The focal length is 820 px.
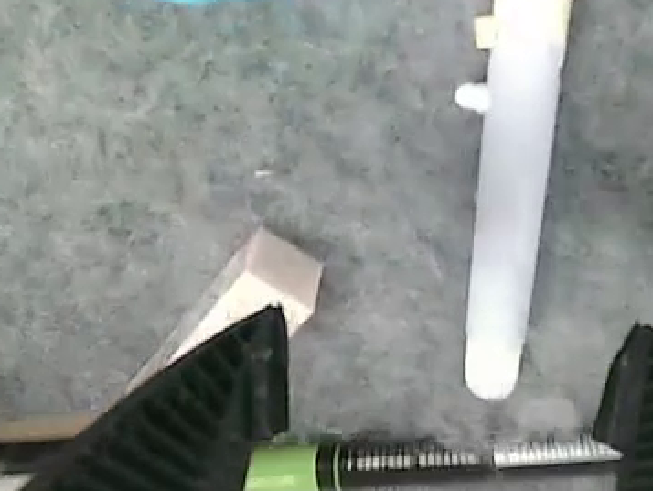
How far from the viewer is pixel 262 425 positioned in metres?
0.119

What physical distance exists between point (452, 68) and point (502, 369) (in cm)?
6.5

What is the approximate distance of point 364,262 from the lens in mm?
170

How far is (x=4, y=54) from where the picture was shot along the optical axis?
0.498 ft

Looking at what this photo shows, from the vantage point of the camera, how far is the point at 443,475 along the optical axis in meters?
0.186

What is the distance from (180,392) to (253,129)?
62mm

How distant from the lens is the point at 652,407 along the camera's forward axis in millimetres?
106

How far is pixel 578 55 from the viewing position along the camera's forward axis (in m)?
0.141

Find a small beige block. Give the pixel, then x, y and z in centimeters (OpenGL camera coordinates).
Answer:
[256,284], at (-1.3, -0.7, -15.6)

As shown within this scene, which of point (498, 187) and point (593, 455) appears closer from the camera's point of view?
point (498, 187)

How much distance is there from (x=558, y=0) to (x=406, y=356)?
0.084 metres

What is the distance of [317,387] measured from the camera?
7.49 inches

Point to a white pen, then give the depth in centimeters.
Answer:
[525, 79], 13.8 centimeters

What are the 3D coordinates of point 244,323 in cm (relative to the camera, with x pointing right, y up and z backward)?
(-1.2, -1.1, -12.3)

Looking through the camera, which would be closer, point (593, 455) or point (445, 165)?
point (445, 165)

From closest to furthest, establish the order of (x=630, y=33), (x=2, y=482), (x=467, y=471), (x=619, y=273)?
(x=630, y=33)
(x=619, y=273)
(x=467, y=471)
(x=2, y=482)

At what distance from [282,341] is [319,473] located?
7.7 cm

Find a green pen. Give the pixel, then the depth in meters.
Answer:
(489,460), 0.186 meters

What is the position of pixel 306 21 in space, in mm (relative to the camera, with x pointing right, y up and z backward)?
(-4, 39, -142)

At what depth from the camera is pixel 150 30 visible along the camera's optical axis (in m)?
0.146
